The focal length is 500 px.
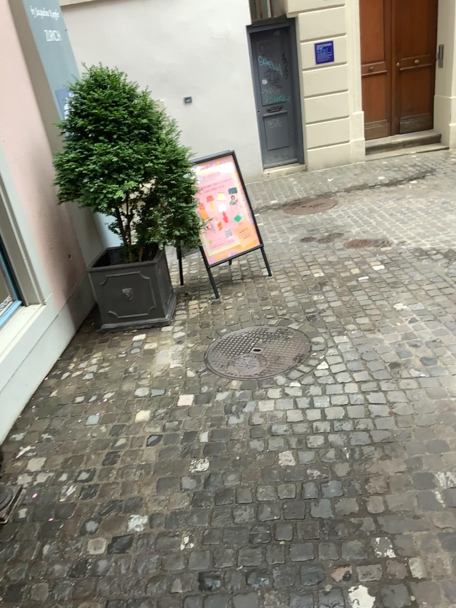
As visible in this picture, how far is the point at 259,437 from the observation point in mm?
2600

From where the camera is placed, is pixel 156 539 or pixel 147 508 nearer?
pixel 156 539

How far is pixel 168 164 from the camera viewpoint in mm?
3723

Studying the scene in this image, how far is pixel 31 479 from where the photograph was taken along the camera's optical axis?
2555 millimetres

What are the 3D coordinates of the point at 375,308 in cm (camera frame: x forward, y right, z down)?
(366, 108, 8)

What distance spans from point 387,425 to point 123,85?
2821 mm

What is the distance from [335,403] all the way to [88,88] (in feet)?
8.85

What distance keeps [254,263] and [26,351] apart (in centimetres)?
236

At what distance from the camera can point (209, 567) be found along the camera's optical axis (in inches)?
78.0

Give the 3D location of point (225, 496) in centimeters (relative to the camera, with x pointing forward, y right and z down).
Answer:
(229, -1, 90)

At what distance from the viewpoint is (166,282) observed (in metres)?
4.04

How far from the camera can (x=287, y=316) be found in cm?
379

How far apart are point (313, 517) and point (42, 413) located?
179 centimetres

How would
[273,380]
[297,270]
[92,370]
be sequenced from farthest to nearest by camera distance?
[297,270] > [92,370] > [273,380]

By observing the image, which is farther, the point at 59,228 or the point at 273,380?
the point at 59,228

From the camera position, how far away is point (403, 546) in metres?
1.93

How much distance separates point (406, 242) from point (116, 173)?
2.83 metres

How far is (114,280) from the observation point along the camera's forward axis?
3.86 meters

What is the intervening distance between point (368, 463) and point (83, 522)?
4.35ft

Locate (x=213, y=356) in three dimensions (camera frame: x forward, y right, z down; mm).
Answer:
(3404, -89, 398)

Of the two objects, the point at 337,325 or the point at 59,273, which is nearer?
the point at 337,325

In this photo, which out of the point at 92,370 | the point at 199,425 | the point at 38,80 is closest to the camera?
the point at 199,425

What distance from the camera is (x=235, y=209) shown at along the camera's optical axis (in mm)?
4430
